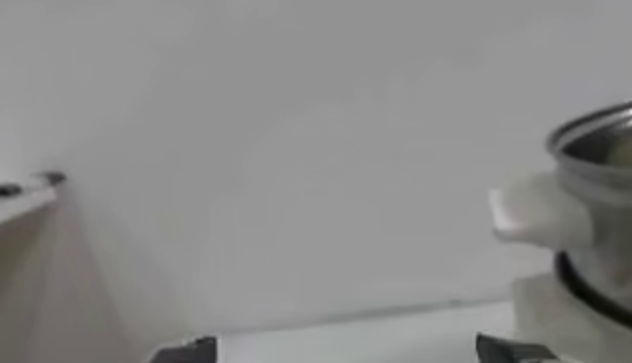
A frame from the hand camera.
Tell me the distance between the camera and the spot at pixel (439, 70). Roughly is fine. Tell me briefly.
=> 0.66 metres, roughly.
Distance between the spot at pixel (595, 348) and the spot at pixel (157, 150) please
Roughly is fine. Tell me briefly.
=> That's roughly 0.51 metres.
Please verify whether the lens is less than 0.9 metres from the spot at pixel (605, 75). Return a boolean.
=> true
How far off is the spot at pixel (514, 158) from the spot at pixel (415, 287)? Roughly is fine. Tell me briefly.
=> 0.17 metres or so.
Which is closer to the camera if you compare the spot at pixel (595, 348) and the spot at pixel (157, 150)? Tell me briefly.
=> That's the spot at pixel (595, 348).
